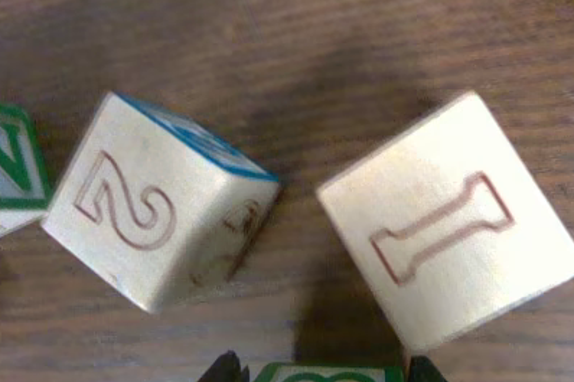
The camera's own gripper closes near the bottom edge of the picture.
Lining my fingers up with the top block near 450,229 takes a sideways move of 2 centimetres right.
